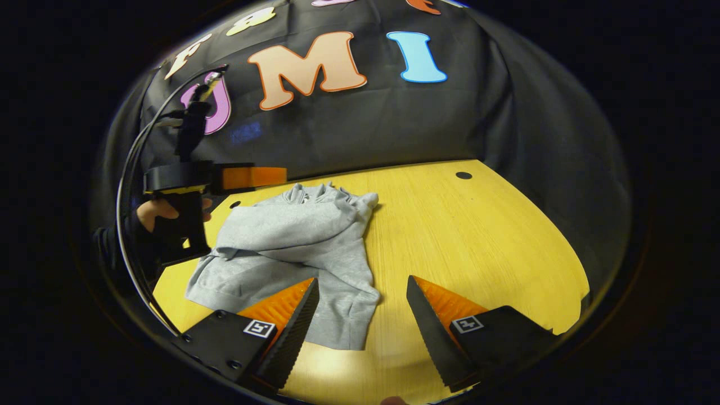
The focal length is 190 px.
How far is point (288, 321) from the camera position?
79mm

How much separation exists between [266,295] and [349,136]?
1.872ft

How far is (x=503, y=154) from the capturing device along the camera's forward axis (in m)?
0.590

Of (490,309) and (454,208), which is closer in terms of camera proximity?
(490,309)

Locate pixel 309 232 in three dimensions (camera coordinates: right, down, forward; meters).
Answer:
(-0.110, 0.061, 0.373)

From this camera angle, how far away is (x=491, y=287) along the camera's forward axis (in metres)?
0.205

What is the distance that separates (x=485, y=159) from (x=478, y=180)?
0.257 metres

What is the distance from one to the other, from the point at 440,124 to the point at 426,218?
422 mm

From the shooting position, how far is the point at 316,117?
0.529m

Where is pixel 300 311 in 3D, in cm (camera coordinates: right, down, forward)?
(-3.9, 7.7, 9.3)

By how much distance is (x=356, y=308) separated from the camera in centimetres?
21.5

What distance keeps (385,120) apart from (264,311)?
2.064ft

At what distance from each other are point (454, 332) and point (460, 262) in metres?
0.244

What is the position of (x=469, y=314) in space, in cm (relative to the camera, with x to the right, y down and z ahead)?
(6.5, 7.3, 7.4)

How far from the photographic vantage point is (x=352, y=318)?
20.4 centimetres

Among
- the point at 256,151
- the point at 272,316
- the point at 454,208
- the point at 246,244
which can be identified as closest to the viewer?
the point at 272,316

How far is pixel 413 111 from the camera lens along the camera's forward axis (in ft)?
1.699

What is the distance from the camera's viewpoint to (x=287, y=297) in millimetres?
110

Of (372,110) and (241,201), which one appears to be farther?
(241,201)

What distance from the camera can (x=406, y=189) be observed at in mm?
505

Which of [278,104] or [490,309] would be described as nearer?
[490,309]

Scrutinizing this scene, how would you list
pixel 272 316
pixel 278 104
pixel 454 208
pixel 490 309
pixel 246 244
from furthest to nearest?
pixel 278 104, pixel 454 208, pixel 246 244, pixel 490 309, pixel 272 316

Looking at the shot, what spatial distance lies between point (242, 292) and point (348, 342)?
21.7 cm
